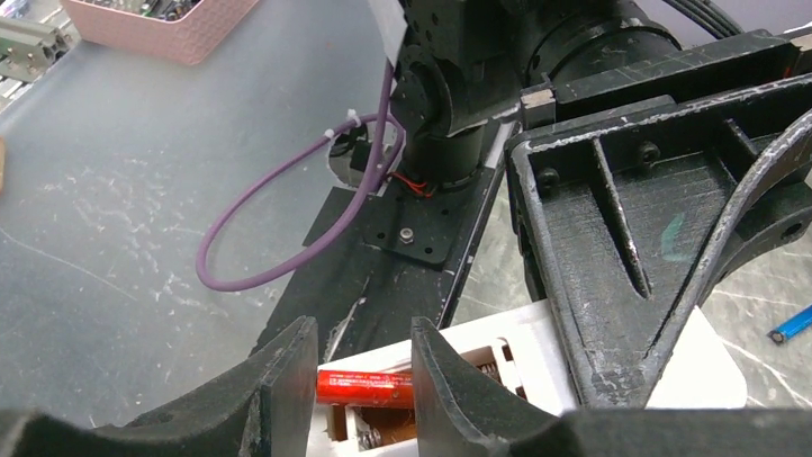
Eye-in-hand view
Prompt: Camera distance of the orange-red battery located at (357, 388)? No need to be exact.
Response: Roughly 14 centimeters.

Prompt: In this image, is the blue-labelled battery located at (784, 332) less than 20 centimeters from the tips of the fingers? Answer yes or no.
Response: No.

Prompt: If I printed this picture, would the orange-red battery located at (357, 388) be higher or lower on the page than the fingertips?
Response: Lower.

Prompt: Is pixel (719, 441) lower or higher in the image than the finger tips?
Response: Lower.

